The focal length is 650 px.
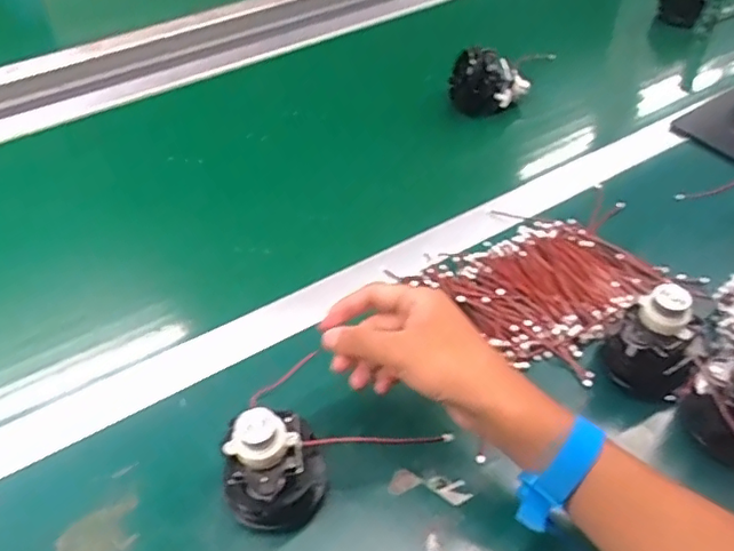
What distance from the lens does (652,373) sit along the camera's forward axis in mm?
473

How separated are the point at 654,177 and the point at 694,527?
0.34m

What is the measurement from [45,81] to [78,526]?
68.0cm

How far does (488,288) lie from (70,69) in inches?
27.15

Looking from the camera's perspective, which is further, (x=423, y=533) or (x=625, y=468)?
(x=423, y=533)

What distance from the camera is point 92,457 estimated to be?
0.48 m

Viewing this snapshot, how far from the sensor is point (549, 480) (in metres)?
0.38

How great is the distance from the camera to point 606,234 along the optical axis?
2.510 feet

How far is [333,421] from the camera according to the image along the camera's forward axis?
47.1cm

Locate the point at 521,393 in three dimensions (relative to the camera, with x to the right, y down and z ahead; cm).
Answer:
(9.2, 7.1, 38.7)

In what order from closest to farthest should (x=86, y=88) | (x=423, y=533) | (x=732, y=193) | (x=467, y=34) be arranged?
1. (x=423, y=533)
2. (x=732, y=193)
3. (x=467, y=34)
4. (x=86, y=88)

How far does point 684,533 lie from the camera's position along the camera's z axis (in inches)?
14.58

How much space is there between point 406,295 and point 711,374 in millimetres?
220

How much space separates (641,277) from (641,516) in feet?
0.83

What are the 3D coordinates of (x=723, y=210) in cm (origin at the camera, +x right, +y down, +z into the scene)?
(35.6, -6.5, 65.0)

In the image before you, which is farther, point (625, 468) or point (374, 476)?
point (374, 476)

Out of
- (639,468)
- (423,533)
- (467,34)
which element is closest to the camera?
(639,468)

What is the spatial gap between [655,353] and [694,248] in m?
0.33

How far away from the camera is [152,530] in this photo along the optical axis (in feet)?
1.43

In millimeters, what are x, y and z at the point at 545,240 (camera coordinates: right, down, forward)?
(164, -32, 596)

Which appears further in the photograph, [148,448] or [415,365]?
[148,448]

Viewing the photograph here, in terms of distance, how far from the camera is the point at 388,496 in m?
0.45

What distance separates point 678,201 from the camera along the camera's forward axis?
0.63 meters
